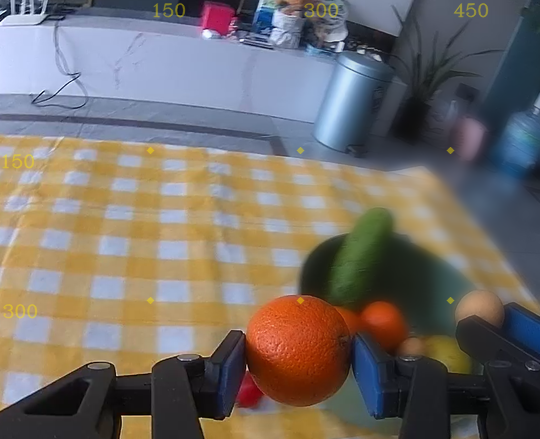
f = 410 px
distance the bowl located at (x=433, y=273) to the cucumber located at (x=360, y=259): 0.104 meters
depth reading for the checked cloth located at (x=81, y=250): 0.381 meters
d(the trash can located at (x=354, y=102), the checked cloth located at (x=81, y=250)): 1.431 meters
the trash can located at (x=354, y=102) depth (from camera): 1.609 meters
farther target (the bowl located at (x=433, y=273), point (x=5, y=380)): the bowl located at (x=433, y=273)
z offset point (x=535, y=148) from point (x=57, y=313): 1.805 meters
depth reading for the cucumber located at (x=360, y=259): 0.336 meters
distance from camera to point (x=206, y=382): 0.102 meters
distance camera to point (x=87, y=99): 1.555 meters
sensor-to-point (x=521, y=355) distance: 0.136 meters
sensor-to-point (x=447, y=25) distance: 1.946 meters
